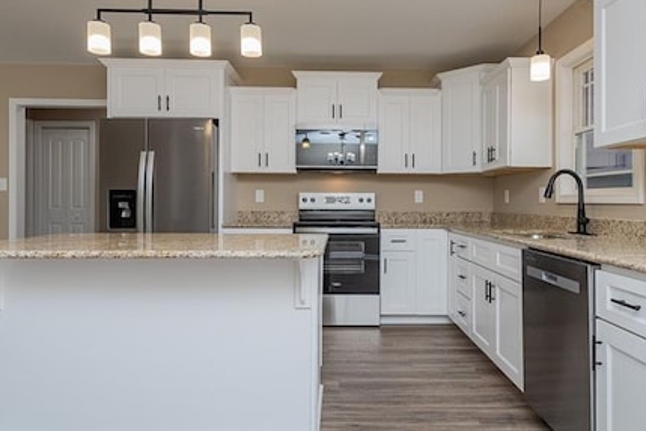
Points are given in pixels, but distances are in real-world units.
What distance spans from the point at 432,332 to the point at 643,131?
8.29 ft

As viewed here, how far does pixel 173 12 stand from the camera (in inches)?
98.4

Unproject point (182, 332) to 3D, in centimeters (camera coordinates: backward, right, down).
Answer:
(-232, -61, 52)

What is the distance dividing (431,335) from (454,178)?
5.57 ft

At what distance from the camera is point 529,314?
2.29 m

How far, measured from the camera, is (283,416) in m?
2.29

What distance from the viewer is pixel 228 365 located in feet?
7.59

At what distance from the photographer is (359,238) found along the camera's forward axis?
13.8 ft

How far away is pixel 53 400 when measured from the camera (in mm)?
2379

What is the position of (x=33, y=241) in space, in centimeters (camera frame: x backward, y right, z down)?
(-240, -128, 11)

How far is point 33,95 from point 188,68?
5.92 feet

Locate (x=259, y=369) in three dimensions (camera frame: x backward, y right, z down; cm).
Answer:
(-230, -27, 69)

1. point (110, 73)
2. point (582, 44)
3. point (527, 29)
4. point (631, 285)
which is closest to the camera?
point (631, 285)

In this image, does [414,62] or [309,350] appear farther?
[414,62]

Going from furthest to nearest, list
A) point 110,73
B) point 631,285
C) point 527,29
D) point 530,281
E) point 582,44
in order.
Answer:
point 110,73, point 527,29, point 582,44, point 530,281, point 631,285

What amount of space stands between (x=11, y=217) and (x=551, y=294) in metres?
5.01

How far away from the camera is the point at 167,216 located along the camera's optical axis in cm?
413

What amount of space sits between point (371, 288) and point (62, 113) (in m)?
4.48

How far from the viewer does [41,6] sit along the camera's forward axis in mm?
3548

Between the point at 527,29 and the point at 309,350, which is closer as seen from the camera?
the point at 309,350

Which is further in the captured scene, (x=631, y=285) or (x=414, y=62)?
(x=414, y=62)

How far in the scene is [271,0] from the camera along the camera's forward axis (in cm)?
326

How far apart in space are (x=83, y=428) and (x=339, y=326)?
221 cm
